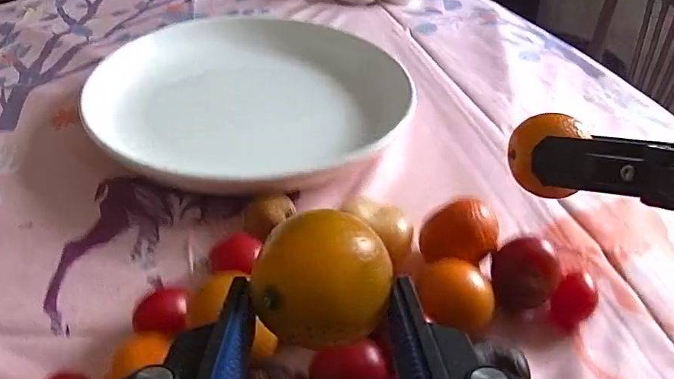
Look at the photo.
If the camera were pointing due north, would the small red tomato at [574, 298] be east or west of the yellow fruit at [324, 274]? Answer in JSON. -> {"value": "east"}
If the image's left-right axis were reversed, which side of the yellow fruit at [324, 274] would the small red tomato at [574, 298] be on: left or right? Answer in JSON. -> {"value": "left"}
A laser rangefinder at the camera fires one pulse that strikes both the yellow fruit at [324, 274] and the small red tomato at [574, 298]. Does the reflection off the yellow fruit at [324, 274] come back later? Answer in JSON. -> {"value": "no"}
